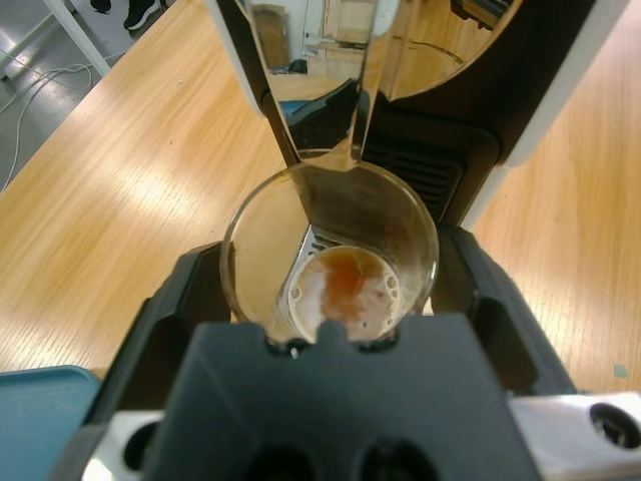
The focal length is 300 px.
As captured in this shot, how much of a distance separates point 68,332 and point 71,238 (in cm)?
8.3

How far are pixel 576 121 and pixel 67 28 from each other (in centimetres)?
166.8

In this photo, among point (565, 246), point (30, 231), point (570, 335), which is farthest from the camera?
point (30, 231)

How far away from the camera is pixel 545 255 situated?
19.6 cm

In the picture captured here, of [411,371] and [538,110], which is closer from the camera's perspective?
[411,371]

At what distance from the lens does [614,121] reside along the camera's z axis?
230 mm

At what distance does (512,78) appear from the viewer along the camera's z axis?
0.235 ft

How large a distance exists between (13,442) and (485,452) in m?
0.292

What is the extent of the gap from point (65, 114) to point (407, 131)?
2.140 meters

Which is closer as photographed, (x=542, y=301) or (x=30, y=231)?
(x=542, y=301)

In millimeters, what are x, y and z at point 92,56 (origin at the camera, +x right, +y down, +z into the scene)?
(-974, -844, 1200)

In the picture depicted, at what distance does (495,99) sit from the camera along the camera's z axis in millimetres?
78

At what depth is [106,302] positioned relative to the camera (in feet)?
0.730

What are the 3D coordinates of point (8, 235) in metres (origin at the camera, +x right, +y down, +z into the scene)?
(-0.288, -0.022, 0.260)

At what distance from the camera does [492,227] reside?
0.683 feet

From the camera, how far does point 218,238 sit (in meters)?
0.232

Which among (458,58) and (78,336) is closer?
(458,58)

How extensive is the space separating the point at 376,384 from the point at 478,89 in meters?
0.077

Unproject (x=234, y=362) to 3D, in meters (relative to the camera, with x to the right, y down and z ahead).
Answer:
(-0.016, 0.018, 0.052)

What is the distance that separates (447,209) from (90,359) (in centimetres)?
24.8

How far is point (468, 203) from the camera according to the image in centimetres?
11.8

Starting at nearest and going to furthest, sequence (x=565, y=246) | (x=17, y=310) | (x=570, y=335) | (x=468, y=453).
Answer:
(x=468, y=453), (x=570, y=335), (x=565, y=246), (x=17, y=310)

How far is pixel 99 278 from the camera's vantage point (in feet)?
0.758
